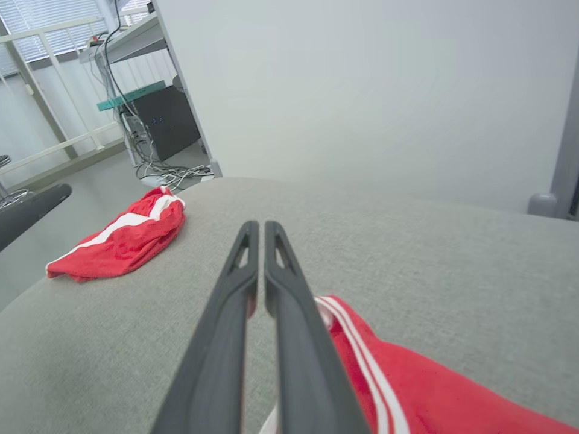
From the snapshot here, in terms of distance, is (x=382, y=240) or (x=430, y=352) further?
(x=382, y=240)

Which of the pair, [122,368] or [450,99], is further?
[450,99]

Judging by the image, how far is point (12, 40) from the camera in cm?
235.6

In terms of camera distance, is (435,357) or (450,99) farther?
(450,99)

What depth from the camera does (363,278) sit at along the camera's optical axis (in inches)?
11.15

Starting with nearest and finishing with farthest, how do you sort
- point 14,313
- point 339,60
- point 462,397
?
point 462,397
point 14,313
point 339,60

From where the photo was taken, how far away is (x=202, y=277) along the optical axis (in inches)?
13.01

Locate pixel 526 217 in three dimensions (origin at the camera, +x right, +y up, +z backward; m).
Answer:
(0.257, -0.001, -0.336)

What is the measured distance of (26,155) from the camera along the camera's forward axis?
258.2 cm

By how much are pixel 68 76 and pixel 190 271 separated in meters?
3.25

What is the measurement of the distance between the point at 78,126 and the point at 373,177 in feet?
10.45

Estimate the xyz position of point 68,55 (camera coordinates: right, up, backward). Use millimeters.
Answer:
(-2082, 1533, -2551)

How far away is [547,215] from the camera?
1.815 ft

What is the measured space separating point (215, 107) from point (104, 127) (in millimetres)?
2625

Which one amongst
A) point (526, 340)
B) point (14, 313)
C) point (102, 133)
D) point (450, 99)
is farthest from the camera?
point (102, 133)

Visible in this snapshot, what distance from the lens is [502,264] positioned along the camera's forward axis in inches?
10.64

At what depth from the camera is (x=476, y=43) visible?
0.49 m

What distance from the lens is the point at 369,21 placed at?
0.57 m

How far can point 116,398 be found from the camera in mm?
235

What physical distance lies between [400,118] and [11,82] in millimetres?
3425

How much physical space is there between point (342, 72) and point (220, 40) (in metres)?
0.39

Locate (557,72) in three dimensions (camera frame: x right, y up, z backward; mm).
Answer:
(400, 216, -451)

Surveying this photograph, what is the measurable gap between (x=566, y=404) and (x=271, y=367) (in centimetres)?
18.0
